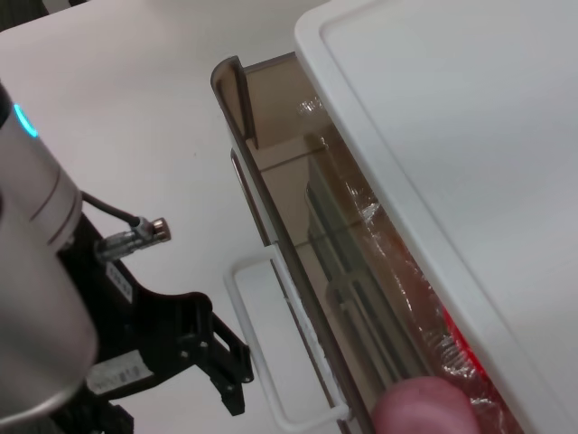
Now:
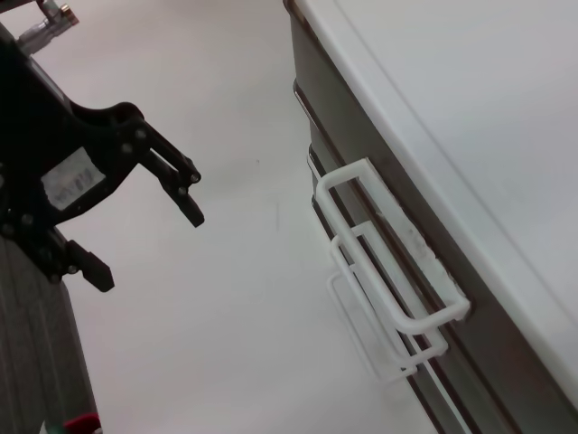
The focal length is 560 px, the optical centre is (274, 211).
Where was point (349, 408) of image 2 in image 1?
out of view
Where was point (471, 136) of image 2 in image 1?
[466, 209]
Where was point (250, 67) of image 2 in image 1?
hidden
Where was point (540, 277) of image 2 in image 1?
[528, 354]
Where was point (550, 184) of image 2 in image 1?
[540, 261]
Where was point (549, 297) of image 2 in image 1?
[536, 375]
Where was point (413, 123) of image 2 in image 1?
[410, 194]
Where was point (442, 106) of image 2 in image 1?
[439, 177]
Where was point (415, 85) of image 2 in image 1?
[414, 155]
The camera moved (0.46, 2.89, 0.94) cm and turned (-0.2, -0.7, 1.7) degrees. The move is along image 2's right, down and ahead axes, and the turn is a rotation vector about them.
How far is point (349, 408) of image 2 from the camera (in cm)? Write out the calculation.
In image 1: out of view, so can't triangulate
Depth by eye ≈ 47.8 cm
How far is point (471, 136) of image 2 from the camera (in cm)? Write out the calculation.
In image 1: (466, 209)
Lens distortion: small
Corrected for the turn = (466, 209) rotated by (0.2, 0.7, -1.7) degrees = (474, 201)
Shift in y = 201 − 136 = 65 px
Pixels from centre = 201 − 211 = -10 px
Depth = (focal length × move down − pixels from centre × move ahead) ÷ shift = (560 × 2.89 − (-10) × 0.94) ÷ 65 = (1618.4 − (-9.4)) ÷ 65 = 1627.8 ÷ 65 = 25.0 cm
